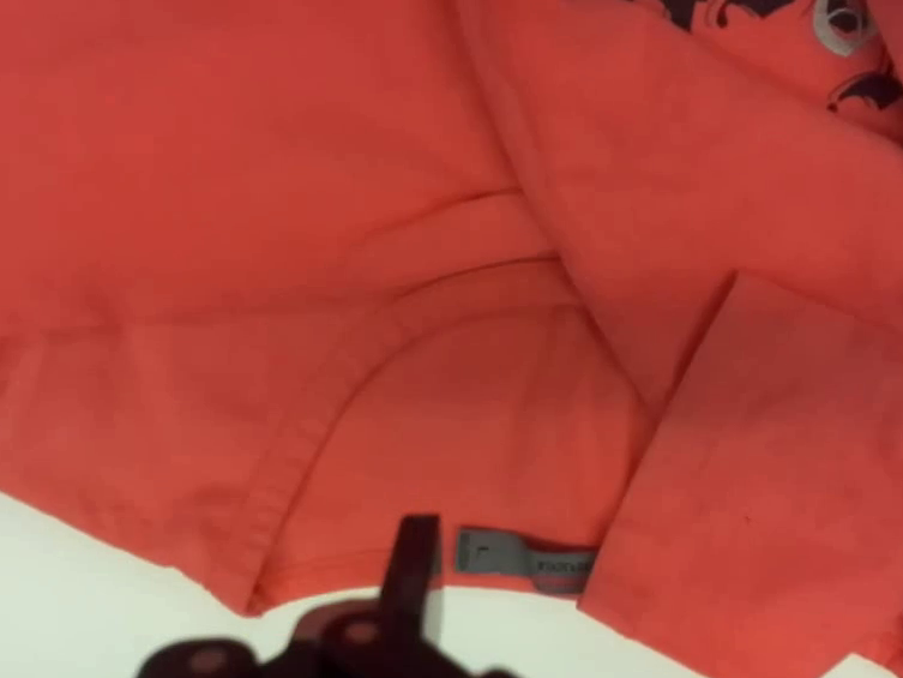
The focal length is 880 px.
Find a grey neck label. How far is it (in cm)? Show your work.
Location: (495, 553)
Edges: (457, 547), (589, 575)
Span in pixels = √((589 − 457)² + (575 − 547)²) = 135 px
Actual span ≈ 3.9 cm
Distance = focal length × actual span / span in pixels = 880 × 3.9 / 135 = 25.4 cm
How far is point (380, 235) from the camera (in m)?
0.236
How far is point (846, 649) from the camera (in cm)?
24.8
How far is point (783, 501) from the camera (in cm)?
24.3
